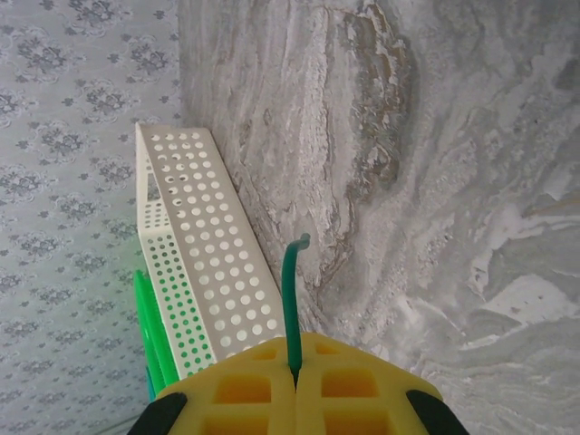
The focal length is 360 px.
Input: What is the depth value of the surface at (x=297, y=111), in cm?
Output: 26.4
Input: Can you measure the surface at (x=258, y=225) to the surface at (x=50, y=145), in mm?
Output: 359
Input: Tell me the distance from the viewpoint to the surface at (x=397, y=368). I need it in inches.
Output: 2.8
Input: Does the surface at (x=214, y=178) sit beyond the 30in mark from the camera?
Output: No.
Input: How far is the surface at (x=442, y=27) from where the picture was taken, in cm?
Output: 15.4
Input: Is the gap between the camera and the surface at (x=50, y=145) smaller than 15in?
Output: No.
